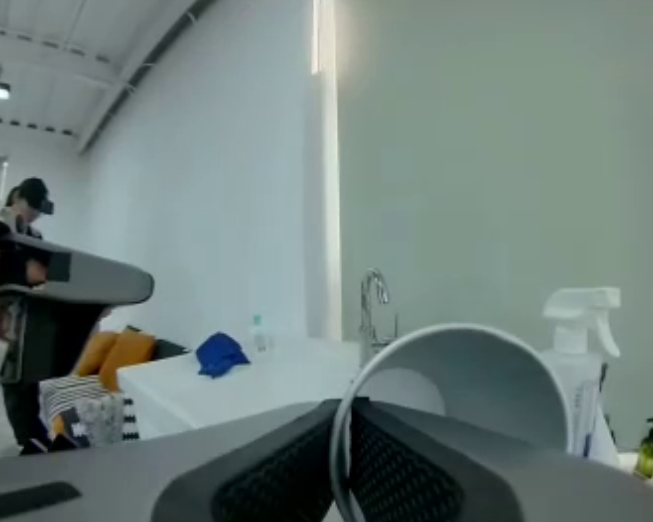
Query: Quick one: depth of point (519, 124)?
(A) 0.52 metres (B) 1.04 metres (C) 0.74 metres (D) 0.37 metres
Result: (C)
Query: What's the camera's distance to point (139, 390)?
(A) 0.60 metres (B) 0.40 metres (C) 0.27 metres
Result: (A)
Query: Quick one: depth of point (72, 201)?
(A) 3.22 metres (B) 4.67 metres (C) 2.22 metres
Result: (A)
Query: Estimate depth: point (207, 72).
(A) 1.47 metres (B) 2.60 metres (C) 0.83 metres (D) 0.47 metres
Result: (A)
